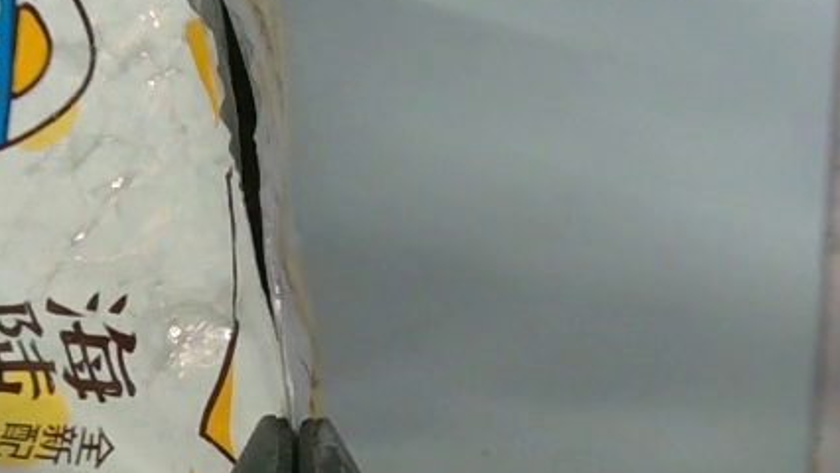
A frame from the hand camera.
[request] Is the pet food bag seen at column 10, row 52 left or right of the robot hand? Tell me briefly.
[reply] Left, as far as I can tell.
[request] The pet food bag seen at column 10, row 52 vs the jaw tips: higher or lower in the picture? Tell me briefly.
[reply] The pet food bag seen at column 10, row 52 is higher in the picture.
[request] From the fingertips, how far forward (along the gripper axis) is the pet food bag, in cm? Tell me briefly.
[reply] 8 cm.
